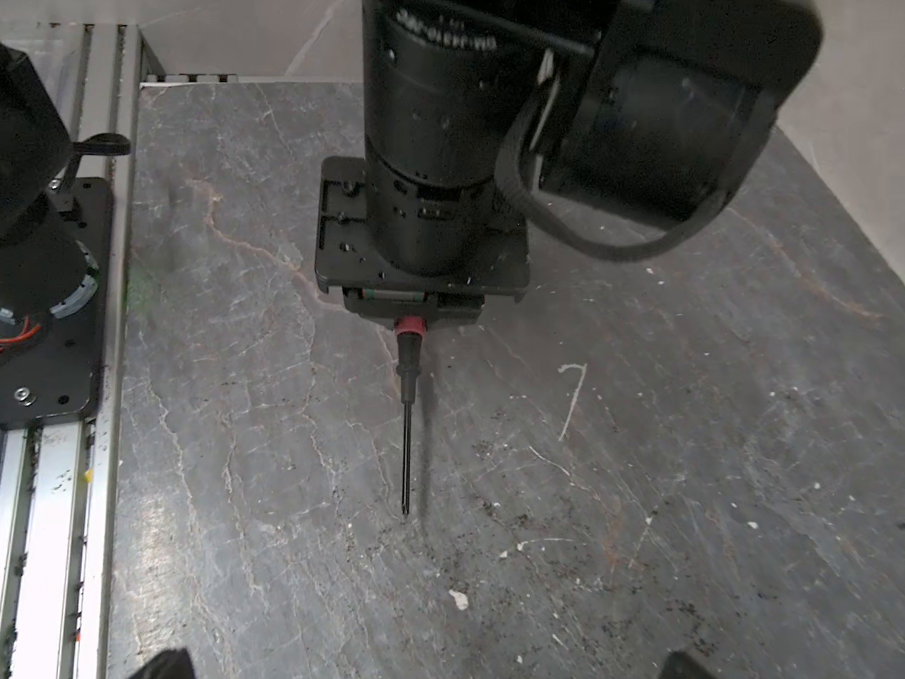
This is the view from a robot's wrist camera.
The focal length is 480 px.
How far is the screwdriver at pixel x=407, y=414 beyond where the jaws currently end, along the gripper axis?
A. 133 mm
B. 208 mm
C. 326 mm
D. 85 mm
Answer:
B
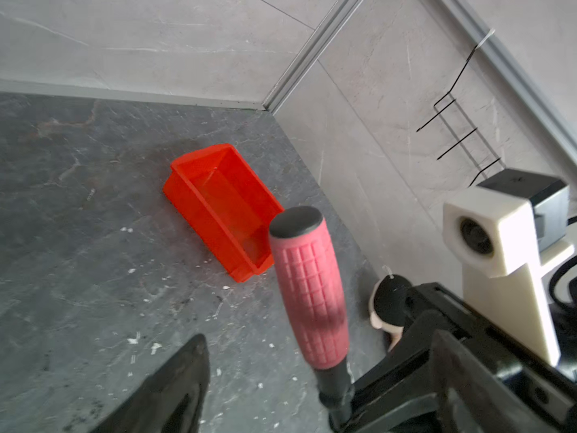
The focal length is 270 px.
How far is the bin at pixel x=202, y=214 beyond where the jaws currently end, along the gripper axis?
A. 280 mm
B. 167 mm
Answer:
A
